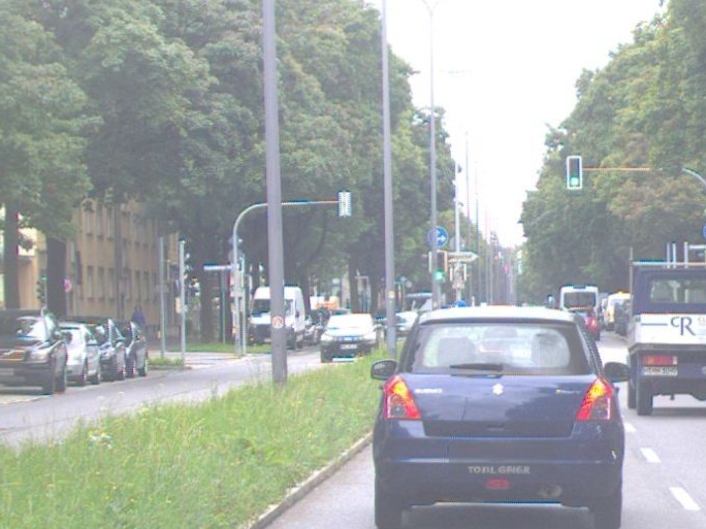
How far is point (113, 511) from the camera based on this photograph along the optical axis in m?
17.2

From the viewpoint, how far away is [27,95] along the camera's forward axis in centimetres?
7343

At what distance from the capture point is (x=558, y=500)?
23.2m

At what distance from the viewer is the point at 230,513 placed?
20.8m

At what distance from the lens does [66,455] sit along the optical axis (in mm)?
20720

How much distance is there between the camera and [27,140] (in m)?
72.5

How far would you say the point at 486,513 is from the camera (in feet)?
75.9
